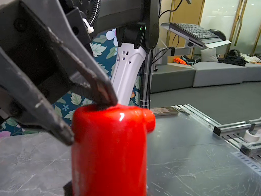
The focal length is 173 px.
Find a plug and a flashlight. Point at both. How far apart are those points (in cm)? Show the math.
Plug: at (149, 118), depth ≈ 7.9 cm
Flashlight: at (109, 171), depth ≈ 6.6 cm
Gap in the image plane ≈ 2.5 cm
Depth gap = 7.9 - 6.6 = 1.3 cm
Distance = √(gap in the image plane² + depth gap²) = √(2.5² + 1.3²) = 2.8 cm
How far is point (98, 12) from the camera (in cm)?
28.2
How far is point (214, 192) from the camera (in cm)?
45.7
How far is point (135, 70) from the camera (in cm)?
41.4
